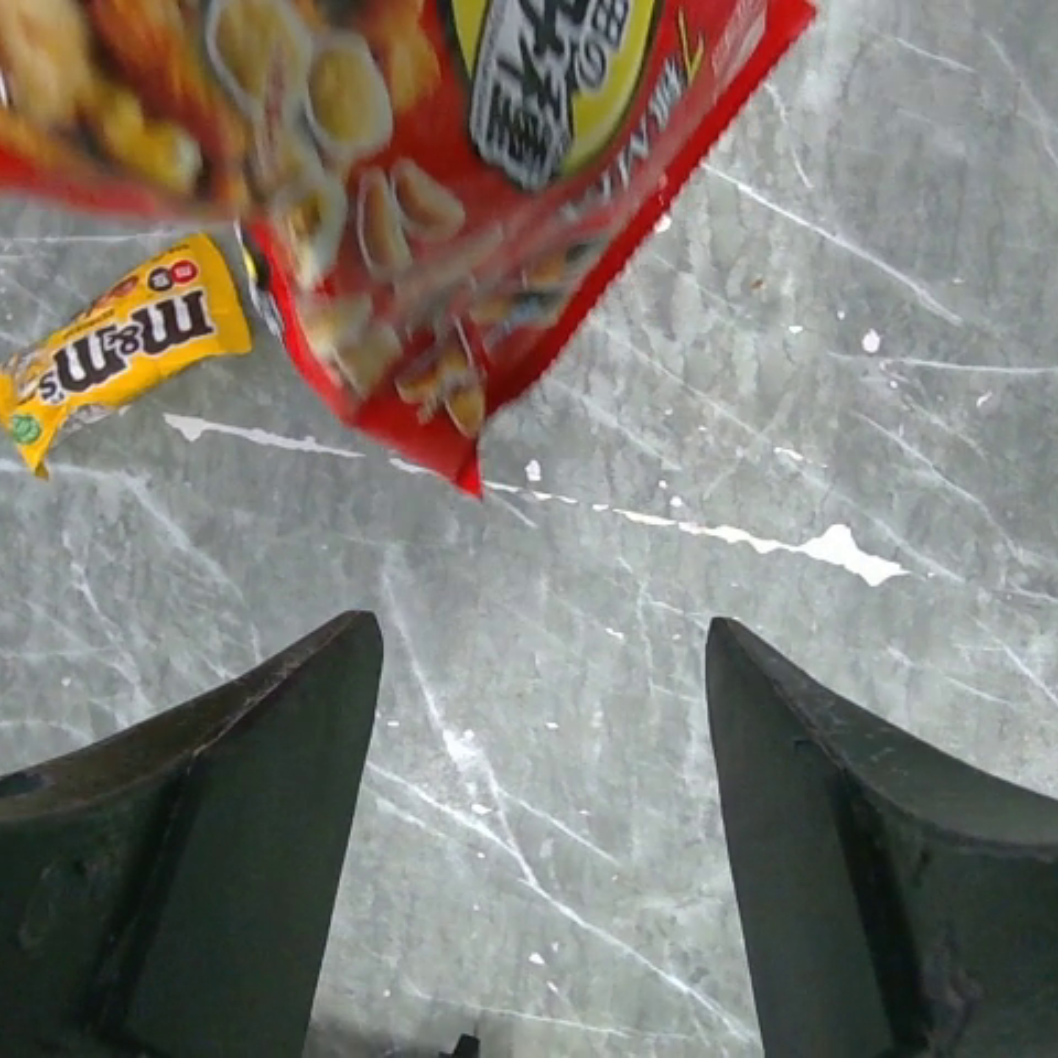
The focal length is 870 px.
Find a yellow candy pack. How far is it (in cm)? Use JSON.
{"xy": [173, 314], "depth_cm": 36.7}
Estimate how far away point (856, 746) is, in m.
0.09
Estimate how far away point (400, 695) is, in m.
0.37
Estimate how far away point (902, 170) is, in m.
0.33
